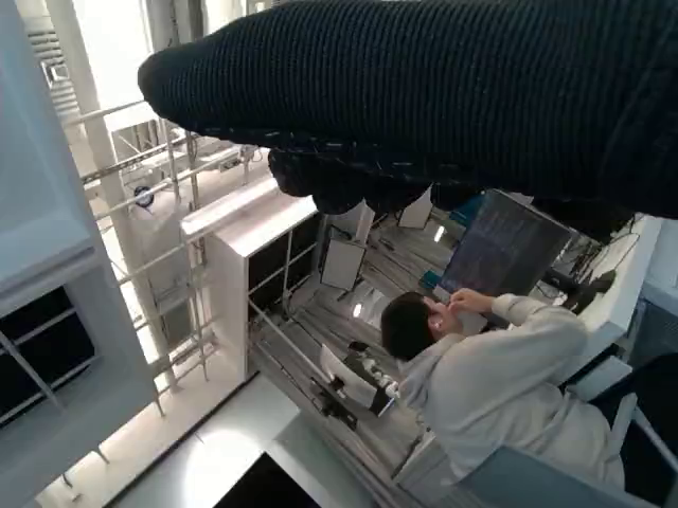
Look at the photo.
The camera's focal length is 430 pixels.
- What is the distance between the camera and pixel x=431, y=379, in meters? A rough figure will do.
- 1.10 meters
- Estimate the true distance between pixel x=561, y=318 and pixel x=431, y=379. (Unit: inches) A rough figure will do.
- 14 inches
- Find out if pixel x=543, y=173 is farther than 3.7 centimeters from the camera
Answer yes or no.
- Yes
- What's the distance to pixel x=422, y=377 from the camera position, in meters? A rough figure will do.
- 1.12 meters
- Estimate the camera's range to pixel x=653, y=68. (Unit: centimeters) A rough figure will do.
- 5 centimeters
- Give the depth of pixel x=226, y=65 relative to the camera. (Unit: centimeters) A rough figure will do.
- 8 centimeters
